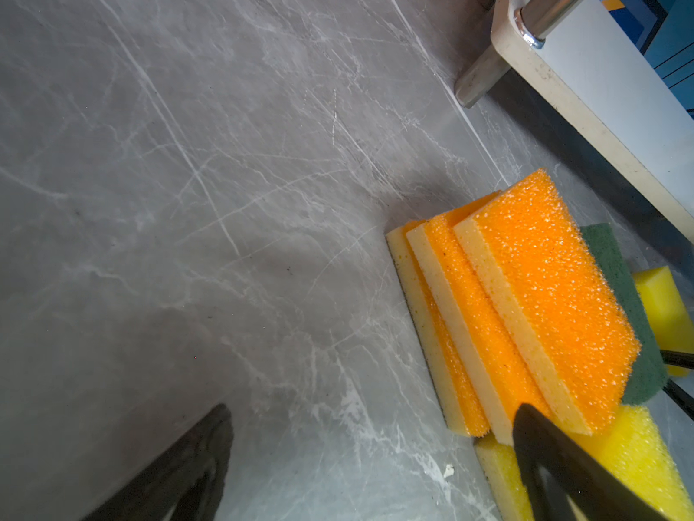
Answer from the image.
If you push the green-topped sponge at (x=649, y=375) sideways from its right side, as seen from the camera, does it move toward the gripper or away from the gripper?
A) toward the gripper
B) away from the gripper
A
Of the two upright gridlines in a rule-of-thirds overlay, which one, right or left, is more distant from the green-topped sponge at (x=649, y=375)?
A) right
B) left
B
Suppose the robot wants the yellow sponge at (x=672, y=326) dead centre in its view. Should it rotate the camera right or left?
A) left
B) right
B
Trimming one side off the image so that the yellow sponge at (x=672, y=326) stays in, which side goes, the right or left?
A) left
B) right
A
